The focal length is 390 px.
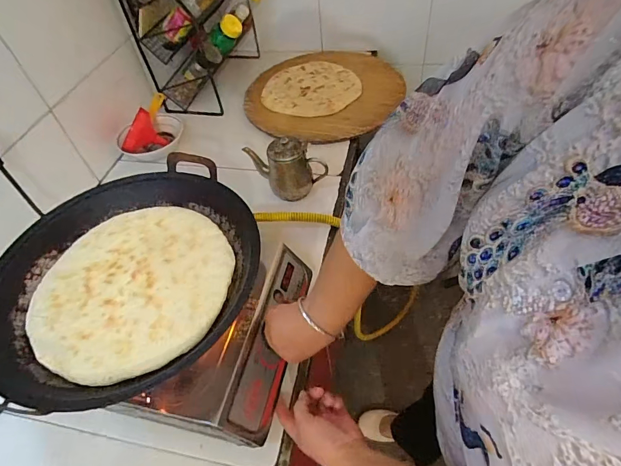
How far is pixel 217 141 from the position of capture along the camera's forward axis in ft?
3.374

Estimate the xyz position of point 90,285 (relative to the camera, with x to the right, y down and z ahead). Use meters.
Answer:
(-0.320, 0.076, 0.572)

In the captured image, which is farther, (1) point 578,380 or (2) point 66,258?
(2) point 66,258

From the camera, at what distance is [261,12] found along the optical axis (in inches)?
48.15

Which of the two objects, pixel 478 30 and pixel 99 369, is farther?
pixel 478 30

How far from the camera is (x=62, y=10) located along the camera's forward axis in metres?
0.866

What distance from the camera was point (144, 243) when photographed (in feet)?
1.986

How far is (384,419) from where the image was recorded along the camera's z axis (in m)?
1.257

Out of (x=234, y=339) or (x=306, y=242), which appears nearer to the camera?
(x=234, y=339)

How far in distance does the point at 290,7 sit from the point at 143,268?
1030 mm

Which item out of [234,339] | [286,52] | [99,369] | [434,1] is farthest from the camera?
[286,52]

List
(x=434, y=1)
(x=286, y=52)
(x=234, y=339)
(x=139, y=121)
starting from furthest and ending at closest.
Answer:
1. (x=286, y=52)
2. (x=434, y=1)
3. (x=139, y=121)
4. (x=234, y=339)

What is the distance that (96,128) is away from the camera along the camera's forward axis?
97.6 centimetres

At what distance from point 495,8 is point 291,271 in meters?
1.069

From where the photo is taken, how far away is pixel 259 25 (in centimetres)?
125.5

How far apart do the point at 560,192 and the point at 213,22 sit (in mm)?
1284

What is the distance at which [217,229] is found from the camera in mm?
620

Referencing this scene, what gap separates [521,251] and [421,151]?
120 millimetres

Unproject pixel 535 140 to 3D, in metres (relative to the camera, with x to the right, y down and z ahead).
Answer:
(0.152, -0.063, 0.267)

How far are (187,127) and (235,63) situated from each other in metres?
0.405

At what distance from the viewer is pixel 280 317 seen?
0.500m

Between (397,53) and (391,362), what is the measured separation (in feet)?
3.444

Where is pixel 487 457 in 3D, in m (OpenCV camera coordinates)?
(0.127, 0.161, 0.282)
